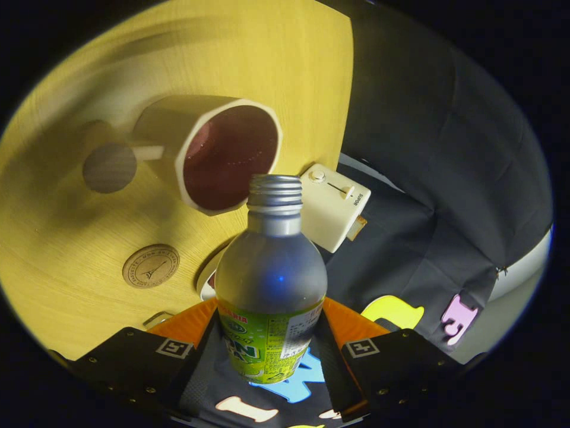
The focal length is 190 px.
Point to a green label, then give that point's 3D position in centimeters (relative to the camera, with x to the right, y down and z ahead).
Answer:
(265, 342), at (-0.9, 8.2, 8.5)

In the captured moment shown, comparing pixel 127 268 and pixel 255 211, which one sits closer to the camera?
pixel 255 211

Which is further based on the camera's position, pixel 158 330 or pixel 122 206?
pixel 122 206

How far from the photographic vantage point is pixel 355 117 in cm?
64.1

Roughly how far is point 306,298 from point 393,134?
758 millimetres

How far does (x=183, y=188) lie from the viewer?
0.266ft

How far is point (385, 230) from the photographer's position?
28.13 inches

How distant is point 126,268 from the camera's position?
0.520ft

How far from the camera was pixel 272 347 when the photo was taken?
0.284 feet

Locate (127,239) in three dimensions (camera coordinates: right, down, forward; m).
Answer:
(-0.160, 0.029, 0.149)

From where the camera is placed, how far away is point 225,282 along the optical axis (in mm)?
88

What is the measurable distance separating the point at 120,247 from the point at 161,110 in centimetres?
15.9

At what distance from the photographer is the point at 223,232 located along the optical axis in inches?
11.72

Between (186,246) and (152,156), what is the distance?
0.667 feet

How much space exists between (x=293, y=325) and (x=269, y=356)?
0.127 feet

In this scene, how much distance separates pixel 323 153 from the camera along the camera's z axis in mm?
443

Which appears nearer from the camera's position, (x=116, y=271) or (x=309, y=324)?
(x=309, y=324)

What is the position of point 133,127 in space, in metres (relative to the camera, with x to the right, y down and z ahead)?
(-0.113, -0.079, 0.100)

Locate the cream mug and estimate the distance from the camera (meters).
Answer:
(219, 156), 0.143 meters

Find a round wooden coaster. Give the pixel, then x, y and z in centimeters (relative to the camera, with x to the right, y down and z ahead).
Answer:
(151, 266), at (-16.6, 7.3, 19.2)

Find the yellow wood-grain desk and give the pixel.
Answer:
(65, 226)
